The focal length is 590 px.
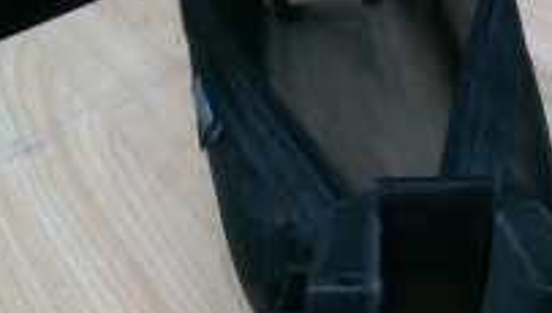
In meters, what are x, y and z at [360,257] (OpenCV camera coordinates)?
(0.011, 0.014, 0.078)

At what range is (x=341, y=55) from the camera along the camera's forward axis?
10.01 inches

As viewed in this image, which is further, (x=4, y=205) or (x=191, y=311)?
(x=4, y=205)

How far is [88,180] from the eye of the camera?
0.228m

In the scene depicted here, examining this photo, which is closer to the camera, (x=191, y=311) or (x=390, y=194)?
(x=390, y=194)

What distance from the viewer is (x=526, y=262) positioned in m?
0.074

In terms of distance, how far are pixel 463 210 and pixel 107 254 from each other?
140 millimetres

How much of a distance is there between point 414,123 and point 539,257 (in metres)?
0.150

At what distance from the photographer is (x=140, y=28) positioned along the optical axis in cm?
30.0

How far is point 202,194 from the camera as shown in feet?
0.701

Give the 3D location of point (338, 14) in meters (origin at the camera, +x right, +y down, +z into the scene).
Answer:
(0.029, -0.063, 0.271)

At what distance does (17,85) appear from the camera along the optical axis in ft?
0.912

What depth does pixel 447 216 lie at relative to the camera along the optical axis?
0.296ft

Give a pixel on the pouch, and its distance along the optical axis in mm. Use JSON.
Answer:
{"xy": [368, 96], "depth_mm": 236}

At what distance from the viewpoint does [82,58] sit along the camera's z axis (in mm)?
287

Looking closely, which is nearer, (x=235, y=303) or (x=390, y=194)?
(x=390, y=194)

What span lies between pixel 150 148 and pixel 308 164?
0.135m

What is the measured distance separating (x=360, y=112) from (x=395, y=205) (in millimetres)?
143
